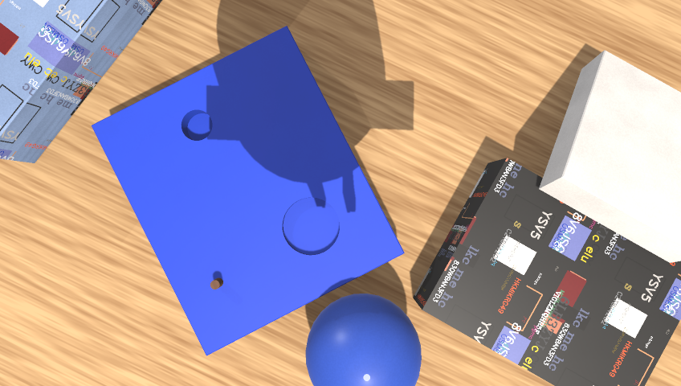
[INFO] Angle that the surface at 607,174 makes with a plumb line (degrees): 70 deg
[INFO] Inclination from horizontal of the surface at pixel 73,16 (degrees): 0 deg
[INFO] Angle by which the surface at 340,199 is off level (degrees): 0 deg
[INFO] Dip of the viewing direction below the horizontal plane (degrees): 88 deg
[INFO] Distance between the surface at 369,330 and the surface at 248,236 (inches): 3in
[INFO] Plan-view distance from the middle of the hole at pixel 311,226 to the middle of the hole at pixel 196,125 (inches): 3in
